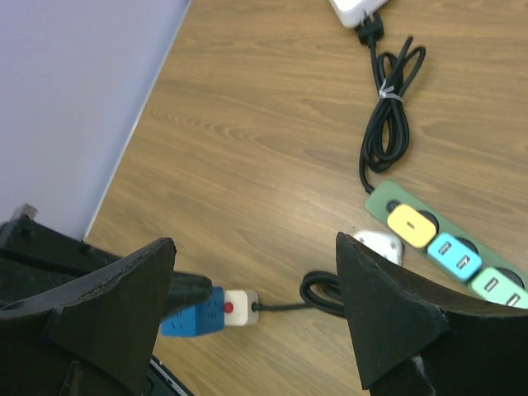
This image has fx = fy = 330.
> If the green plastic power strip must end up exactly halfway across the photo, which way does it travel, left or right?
Left.
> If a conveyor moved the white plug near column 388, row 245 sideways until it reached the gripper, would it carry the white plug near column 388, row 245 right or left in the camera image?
Left.
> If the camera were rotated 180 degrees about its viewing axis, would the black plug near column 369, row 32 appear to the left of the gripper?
Yes.
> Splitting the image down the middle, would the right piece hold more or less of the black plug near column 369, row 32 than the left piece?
More.
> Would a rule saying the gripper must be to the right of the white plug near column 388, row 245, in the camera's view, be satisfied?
No.
